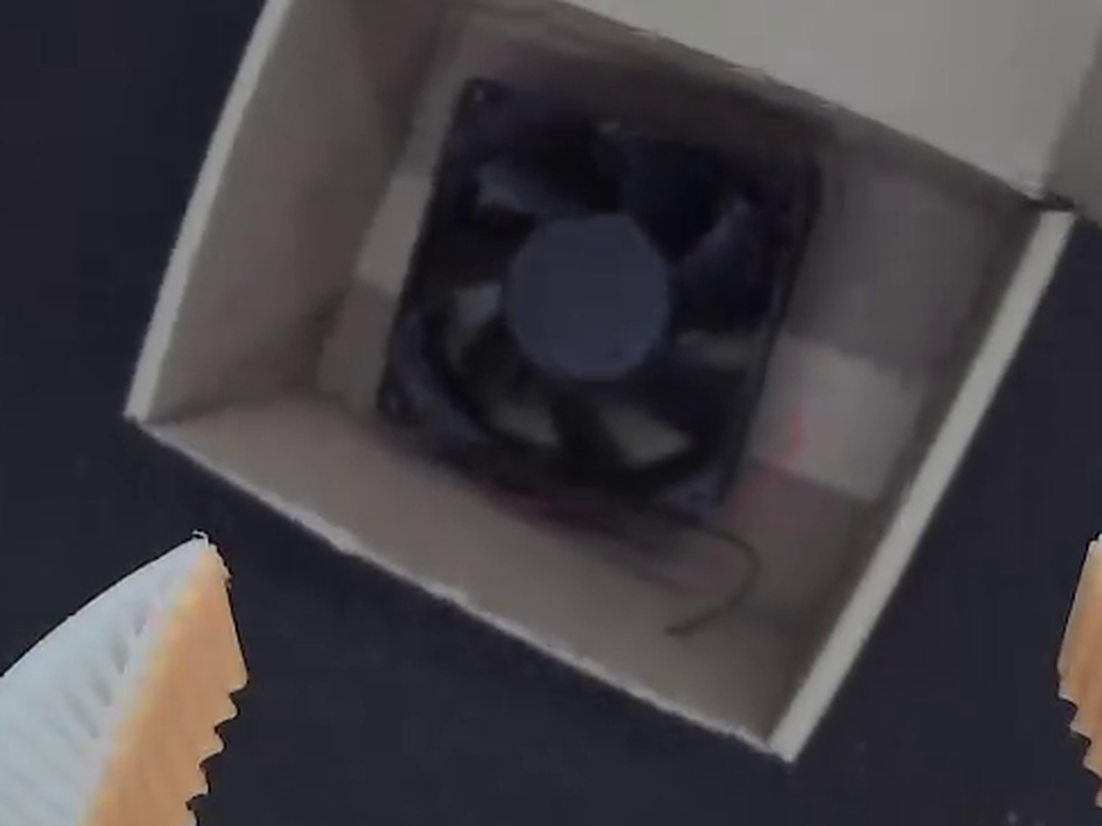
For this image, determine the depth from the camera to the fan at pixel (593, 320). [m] Around 0.304 m
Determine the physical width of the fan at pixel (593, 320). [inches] Around 3.7 in
